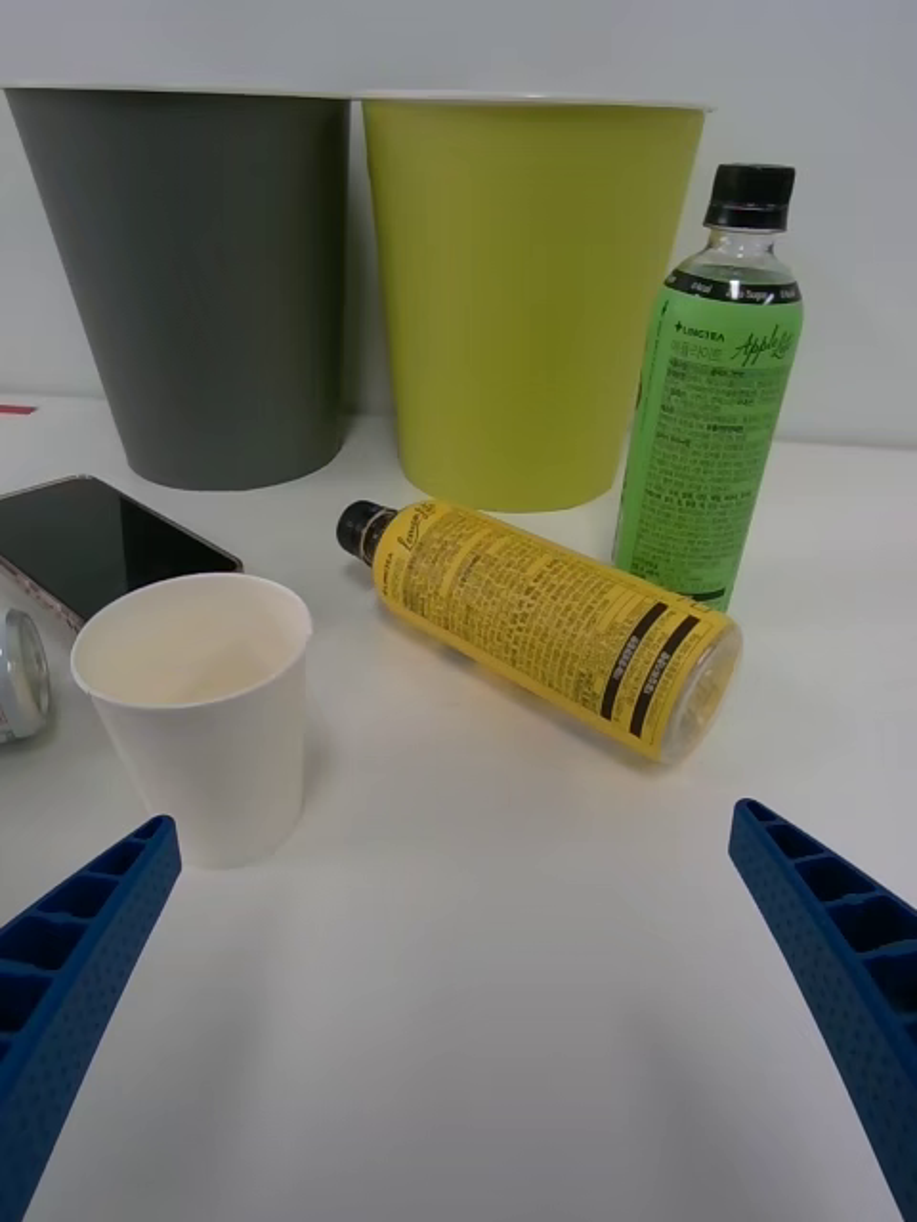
- the white paper cup real-world length (mm): 98
- the black phone depth (from camera) (mm): 377
- the light green bin @ x=526, y=289 distance from lens (mm): 407
- camera range to the gray bin @ x=203, y=289 (mm): 427
- the white paper cup - width (mm): 65
- the white paper cup camera depth (mm): 215
